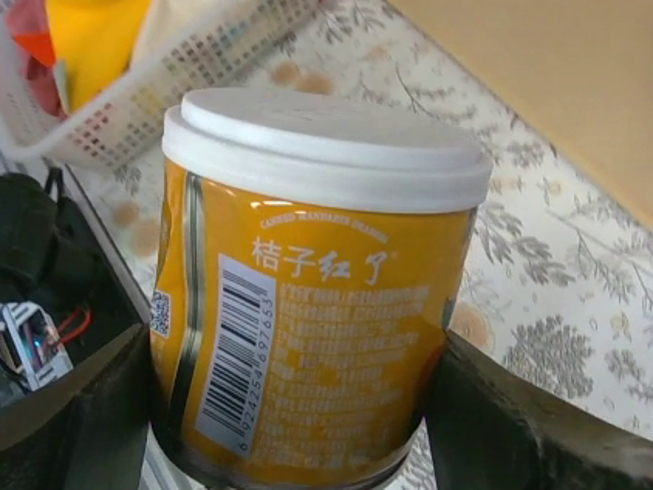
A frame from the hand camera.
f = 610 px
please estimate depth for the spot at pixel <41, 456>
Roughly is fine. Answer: The depth is 0.08m.
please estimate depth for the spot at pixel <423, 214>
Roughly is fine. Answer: The depth is 0.10m.
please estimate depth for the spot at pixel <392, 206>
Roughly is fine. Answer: The depth is 0.10m.
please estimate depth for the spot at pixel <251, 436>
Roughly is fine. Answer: The depth is 0.11m.
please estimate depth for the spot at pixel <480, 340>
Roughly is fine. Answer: The depth is 0.42m.
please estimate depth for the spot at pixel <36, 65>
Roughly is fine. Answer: The depth is 0.60m.
